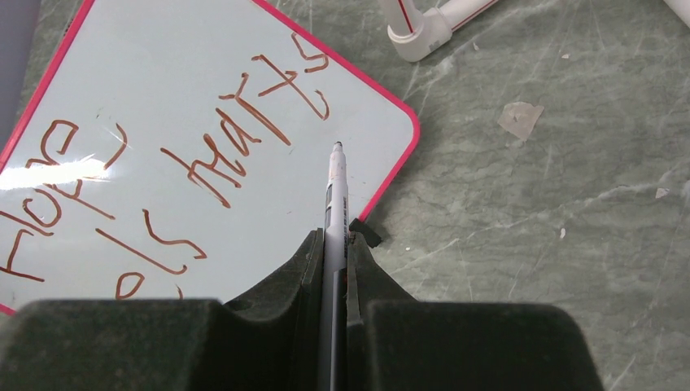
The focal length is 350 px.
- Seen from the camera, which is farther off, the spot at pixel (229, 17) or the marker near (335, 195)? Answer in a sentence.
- The spot at pixel (229, 17) is farther.
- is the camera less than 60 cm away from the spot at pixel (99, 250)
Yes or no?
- yes
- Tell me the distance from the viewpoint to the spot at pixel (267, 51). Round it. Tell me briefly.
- 29 cm from the camera.
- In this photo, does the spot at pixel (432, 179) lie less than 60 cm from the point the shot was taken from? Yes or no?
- yes
